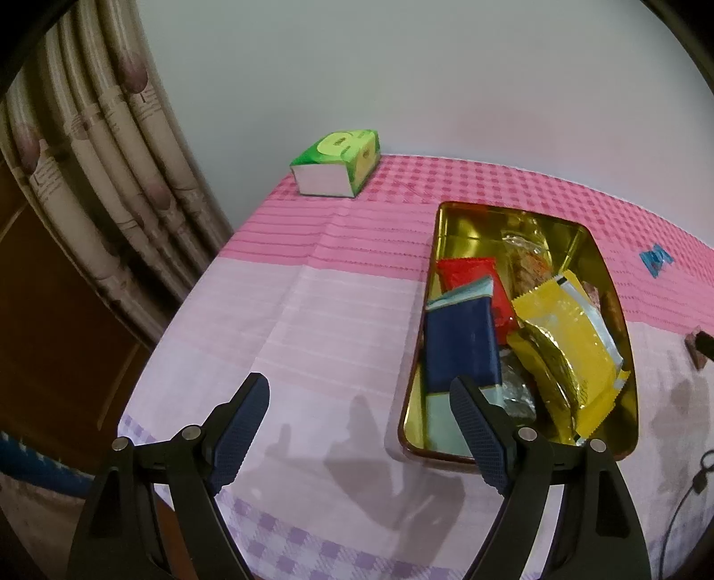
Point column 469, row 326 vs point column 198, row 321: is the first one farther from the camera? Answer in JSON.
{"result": false}
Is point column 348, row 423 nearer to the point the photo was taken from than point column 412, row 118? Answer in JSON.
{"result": true}
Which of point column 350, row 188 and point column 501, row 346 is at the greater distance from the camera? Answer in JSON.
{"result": "point column 350, row 188"}
